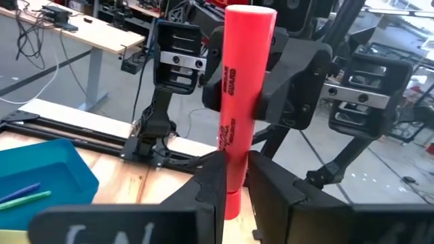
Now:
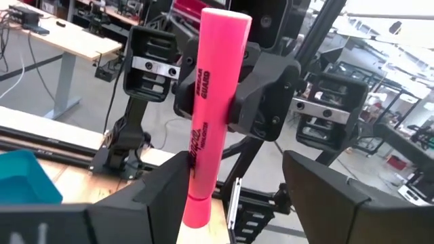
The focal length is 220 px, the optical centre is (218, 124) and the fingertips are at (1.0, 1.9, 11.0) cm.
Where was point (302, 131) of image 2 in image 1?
[334, 117]
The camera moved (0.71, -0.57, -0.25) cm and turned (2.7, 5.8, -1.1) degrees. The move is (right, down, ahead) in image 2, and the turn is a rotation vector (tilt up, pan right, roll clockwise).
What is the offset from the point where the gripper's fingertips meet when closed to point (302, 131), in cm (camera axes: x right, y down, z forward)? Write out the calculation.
Match in image 1: (334, 117)
Lens distortion: small
Corrected for the turn = (334, 117) rotated by (-2.7, -5.8, 1.1) degrees = (307, 129)
Disparity in x = 307 - 302 = 5 px, too small to triangulate
Depth by eye ~ 18.1 cm
Right of the camera = (x - centre x) * depth / focal length = (302 - 218) * 18.1 / 220 = 6.9 cm
Down from the camera = (y - centre y) * depth / focal length = (131 - 124) * 18.1 / 220 = 0.6 cm
Offset = (right, down, depth) - fingertips = (6.9, 0.6, 18.1) - (1.0, 1.9, 11.0) = (5.9, -1.3, 7.1) cm
Between the fingers? no
